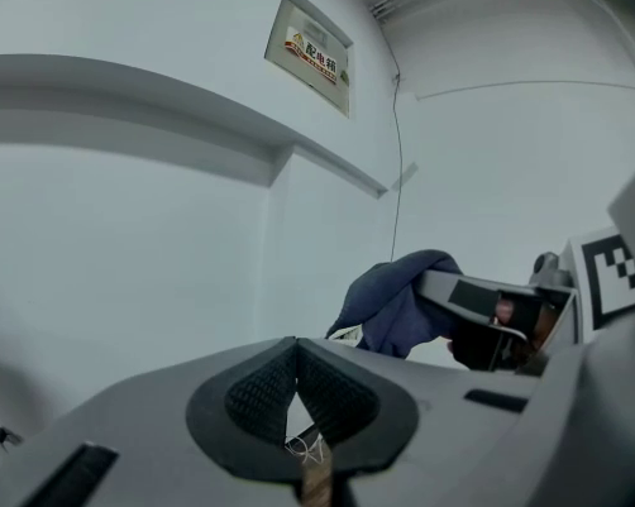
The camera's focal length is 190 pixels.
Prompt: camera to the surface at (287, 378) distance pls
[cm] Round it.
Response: Roughly 10cm.

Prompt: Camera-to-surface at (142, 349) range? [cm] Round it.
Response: 40cm or so.

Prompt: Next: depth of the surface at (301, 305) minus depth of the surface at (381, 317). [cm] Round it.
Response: The gap is 56cm.

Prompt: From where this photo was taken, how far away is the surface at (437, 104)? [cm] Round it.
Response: Looks like 87cm.

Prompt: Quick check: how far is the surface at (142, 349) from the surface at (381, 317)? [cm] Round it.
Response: Looks like 67cm.

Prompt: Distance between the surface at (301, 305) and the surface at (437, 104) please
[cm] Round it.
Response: Roughly 134cm.

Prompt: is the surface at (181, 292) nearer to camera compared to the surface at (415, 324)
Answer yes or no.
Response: no

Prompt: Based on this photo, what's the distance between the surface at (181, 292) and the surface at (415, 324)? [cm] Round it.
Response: Roughly 59cm in a straight line.

